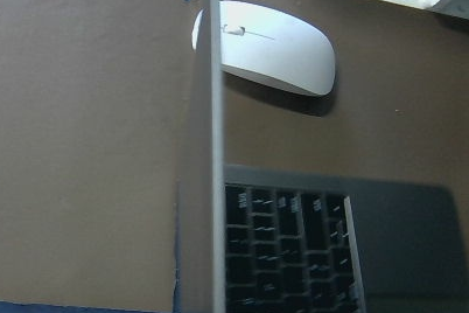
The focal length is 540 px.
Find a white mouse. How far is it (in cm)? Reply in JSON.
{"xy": [273, 49], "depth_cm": 39.0}
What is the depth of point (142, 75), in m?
0.383
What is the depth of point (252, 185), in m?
0.368
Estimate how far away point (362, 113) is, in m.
0.418
